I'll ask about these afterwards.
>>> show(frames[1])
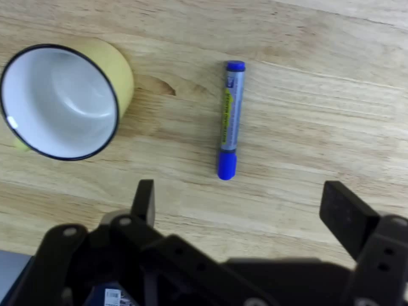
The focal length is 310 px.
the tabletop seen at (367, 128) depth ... 33.7 centimetres
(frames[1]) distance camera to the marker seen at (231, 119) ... 31.6 centimetres
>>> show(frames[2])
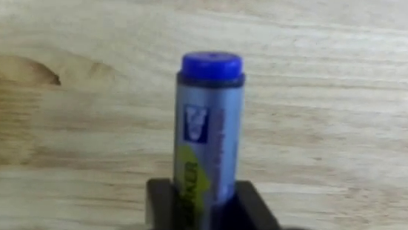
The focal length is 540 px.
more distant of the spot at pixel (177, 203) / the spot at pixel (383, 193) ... the spot at pixel (383, 193)
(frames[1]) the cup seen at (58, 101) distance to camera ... 31.1 centimetres
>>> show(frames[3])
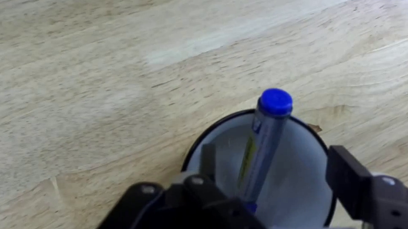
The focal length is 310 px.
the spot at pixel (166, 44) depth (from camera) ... 26.5 centimetres
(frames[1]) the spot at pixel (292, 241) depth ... 41.0 centimetres
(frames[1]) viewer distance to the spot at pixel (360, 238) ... 13.2 centimetres
